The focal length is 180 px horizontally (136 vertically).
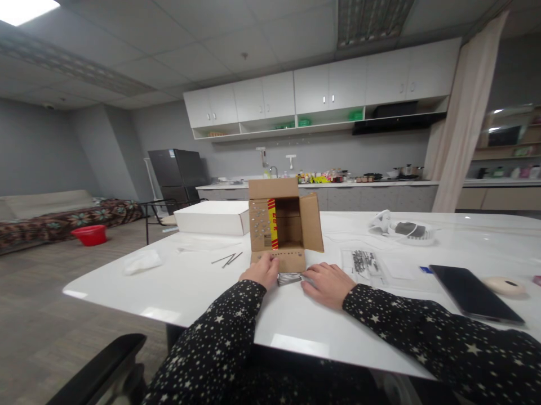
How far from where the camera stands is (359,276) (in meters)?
0.41

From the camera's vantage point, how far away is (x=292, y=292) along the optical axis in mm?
374

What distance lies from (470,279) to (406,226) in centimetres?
24.6

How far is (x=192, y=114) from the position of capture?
275.2 cm

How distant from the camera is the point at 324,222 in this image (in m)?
0.79

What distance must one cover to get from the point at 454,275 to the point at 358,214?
0.51 meters

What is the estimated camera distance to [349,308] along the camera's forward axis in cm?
29.3

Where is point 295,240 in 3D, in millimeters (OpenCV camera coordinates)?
(96, 193, 662)

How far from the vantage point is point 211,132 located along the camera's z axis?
2.82 metres

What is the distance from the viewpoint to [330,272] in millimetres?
368

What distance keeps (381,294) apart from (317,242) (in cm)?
18.1

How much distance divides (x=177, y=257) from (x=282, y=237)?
1.172 feet

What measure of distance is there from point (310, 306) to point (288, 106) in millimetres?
2661

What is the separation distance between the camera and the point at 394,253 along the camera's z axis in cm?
49.8

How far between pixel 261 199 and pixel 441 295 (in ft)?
1.63

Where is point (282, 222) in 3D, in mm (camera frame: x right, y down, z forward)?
(45, 97, 637)

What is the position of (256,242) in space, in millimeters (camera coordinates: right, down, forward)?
(-39, 157, 520)

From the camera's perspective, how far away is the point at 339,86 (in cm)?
194.1
